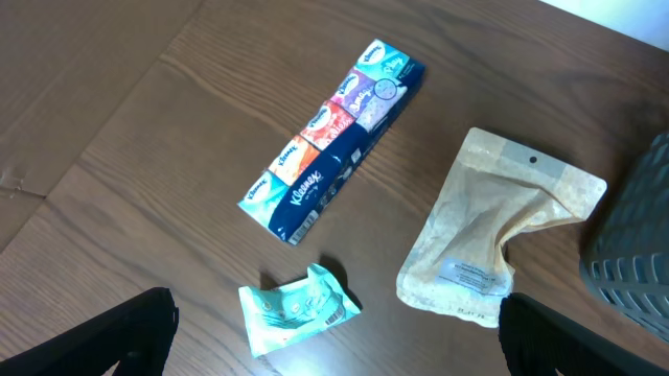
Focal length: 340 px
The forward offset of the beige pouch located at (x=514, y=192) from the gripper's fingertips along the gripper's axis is 263 mm.
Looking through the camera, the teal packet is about 378 mm away.
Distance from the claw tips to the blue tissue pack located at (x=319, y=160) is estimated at 296 mm.
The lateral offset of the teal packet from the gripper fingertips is 51 mm to the left.
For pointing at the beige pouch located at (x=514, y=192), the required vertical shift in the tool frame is down.
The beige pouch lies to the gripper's right.
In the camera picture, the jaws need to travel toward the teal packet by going down.
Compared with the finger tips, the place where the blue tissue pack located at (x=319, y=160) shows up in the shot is higher.
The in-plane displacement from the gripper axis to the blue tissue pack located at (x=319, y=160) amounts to 20 mm to the left and 68 mm down.
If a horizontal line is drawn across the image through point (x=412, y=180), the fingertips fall below it.
